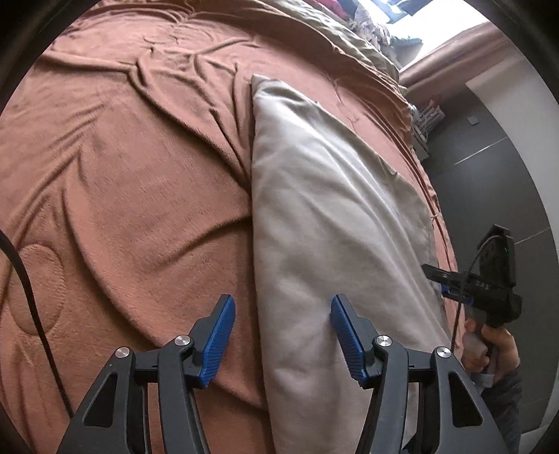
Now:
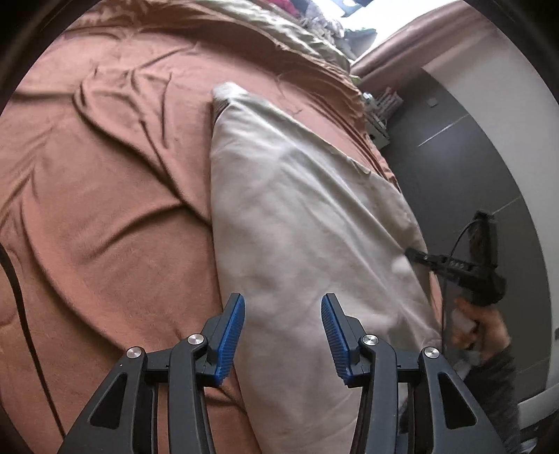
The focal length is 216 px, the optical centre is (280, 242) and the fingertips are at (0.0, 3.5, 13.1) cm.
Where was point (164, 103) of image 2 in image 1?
[234, 95]
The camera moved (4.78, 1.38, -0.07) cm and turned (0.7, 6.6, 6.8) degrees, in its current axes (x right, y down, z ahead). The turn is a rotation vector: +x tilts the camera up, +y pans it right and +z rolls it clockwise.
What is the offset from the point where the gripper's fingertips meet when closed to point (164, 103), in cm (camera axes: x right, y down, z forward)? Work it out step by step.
Match in image 1: (234, 95)
Lens distortion: too large to triangulate
Depth by eye ≈ 18.9 cm
Right of the camera ≈ -14.0 cm
Down from the camera ≈ -16.6 cm
From the fingertips = (right, down, depth) − fingertips = (-14.0, -16.6, 18.9) − (0.0, 3.5, 13.1) = (-14.0, -20.1, 5.8) cm
Between the fingers? no
